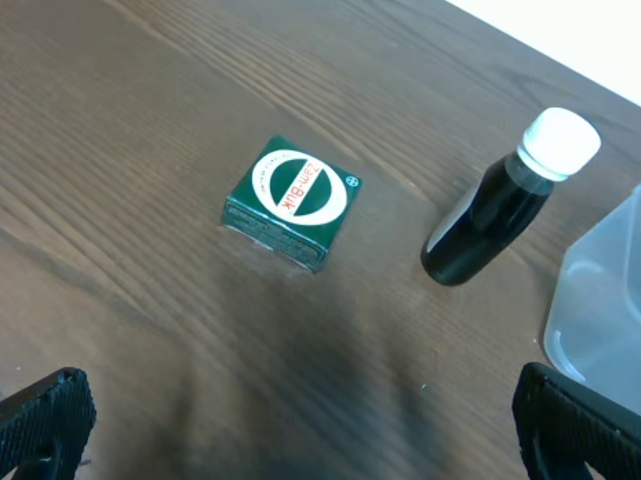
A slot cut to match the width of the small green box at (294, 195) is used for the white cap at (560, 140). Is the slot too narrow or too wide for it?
too wide
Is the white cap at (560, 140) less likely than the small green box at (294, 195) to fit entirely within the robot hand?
no
